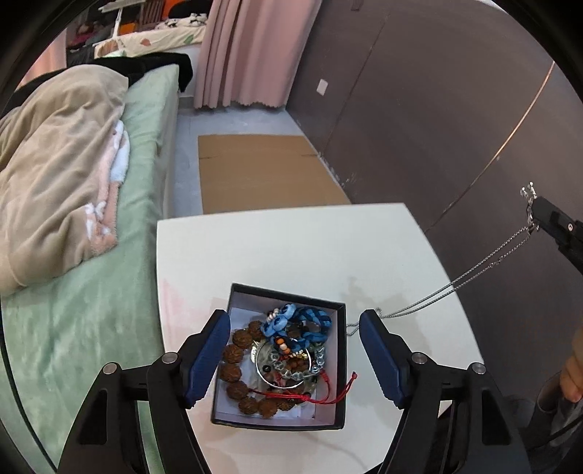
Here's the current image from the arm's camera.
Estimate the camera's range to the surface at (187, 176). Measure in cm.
89.8
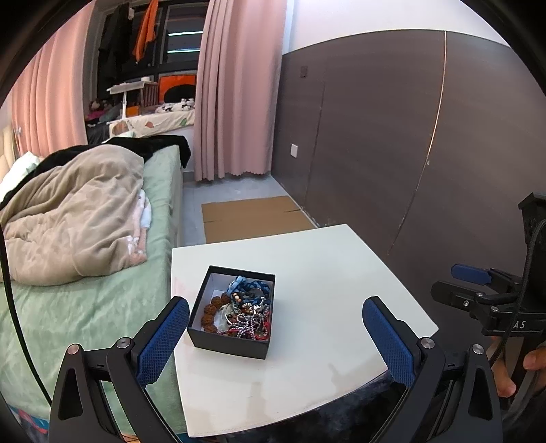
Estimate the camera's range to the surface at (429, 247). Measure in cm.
60.3
